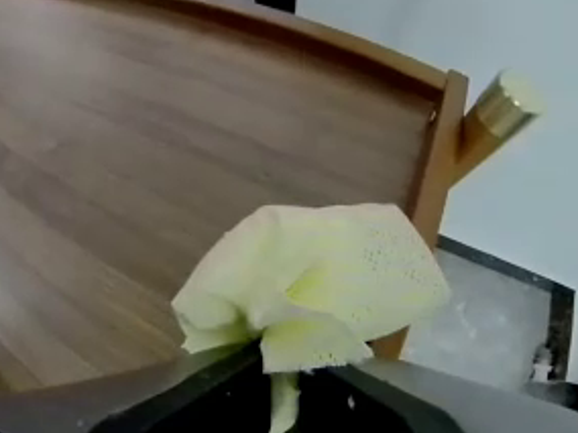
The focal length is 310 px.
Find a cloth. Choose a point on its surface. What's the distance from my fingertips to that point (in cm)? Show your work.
Where the fingertips would meet: pixel (266, 341), depth ≈ 10.7 cm
Cloth: pixel (326, 281), depth ≈ 10.1 cm
Ahead = object depth − fingertip depth = 10.1 − 10.7 = -0.6 cm
Right of the fingertips ≈ 2.1 cm
Down from the fingertips ≈ -2.5 cm
Straight-line distance = √(ahead² + right² + down²) = √((-0.6)² + 2.1² + (-2.5)²) = 3.3 cm
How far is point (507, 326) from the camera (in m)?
0.804
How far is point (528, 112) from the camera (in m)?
0.105
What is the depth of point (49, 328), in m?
0.113
